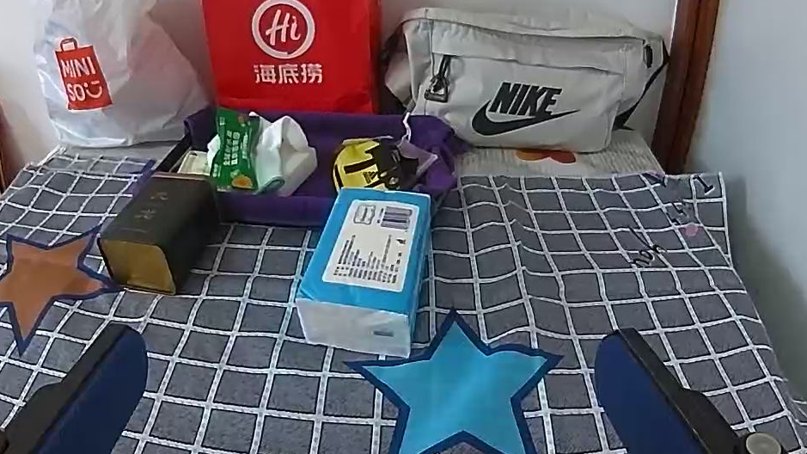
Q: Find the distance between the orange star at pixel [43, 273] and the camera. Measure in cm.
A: About 48.1 centimeters.
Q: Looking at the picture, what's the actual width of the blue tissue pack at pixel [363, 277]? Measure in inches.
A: About 3.7 inches.
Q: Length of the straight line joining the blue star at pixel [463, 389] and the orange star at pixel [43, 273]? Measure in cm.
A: About 43.9 centimeters.
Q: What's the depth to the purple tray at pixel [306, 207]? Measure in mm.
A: About 545 millimeters.
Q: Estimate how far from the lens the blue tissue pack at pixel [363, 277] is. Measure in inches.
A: About 16.3 inches.
